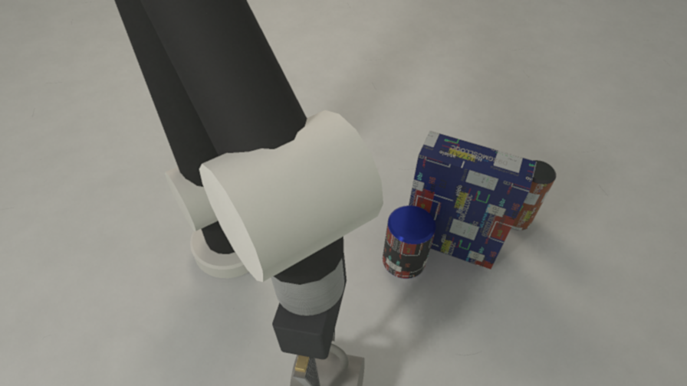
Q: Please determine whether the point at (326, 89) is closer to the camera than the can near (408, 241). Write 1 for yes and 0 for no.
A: 0
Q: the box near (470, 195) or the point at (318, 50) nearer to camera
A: The box near (470, 195)
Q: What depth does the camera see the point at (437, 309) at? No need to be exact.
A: 75 cm
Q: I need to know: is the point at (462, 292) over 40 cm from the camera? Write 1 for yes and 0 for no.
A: 1
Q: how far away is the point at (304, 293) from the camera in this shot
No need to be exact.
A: 40 cm
